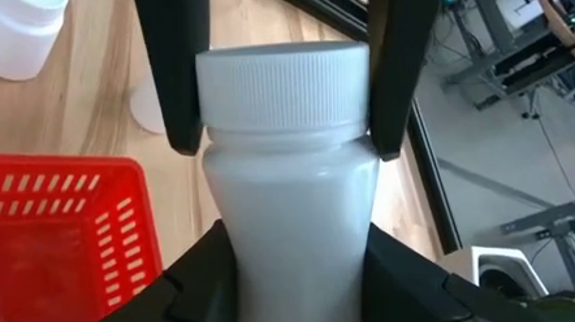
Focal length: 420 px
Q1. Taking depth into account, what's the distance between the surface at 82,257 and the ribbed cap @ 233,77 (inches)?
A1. 8.5in

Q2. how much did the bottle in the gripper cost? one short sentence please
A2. i can't tell what the bottle cost from a photo.

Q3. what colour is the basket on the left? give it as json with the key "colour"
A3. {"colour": "red"}

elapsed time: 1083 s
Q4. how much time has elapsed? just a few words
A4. 1083 seconds

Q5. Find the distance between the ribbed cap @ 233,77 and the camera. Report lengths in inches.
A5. 2.8in

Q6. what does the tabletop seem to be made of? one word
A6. wood

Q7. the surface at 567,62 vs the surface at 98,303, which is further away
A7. The surface at 567,62

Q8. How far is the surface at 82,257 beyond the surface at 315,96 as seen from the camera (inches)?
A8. 6.6in

